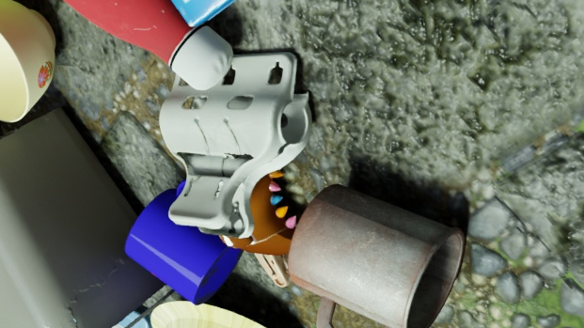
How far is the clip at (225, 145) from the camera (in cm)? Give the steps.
Edge pixels: (239, 54), (239, 238)
True span ≈ 14.8 cm
Span in pixels = 238 - 54 = 184 px
Focal length ≈ 860 px
Distance from the camera = focal length · true span / span in pixels = 860 · 14.8 / 184 = 69.2 cm
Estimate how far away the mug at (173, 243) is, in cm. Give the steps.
Edge pixels: (140, 214), (227, 279)
True span ≈ 10.3 cm
Span in pixels = √((227 - 140)² + (279 - 214)²) = 109 px
Distance from the camera = focal length · true span / span in pixels = 860 · 10.3 / 109 = 81.3 cm
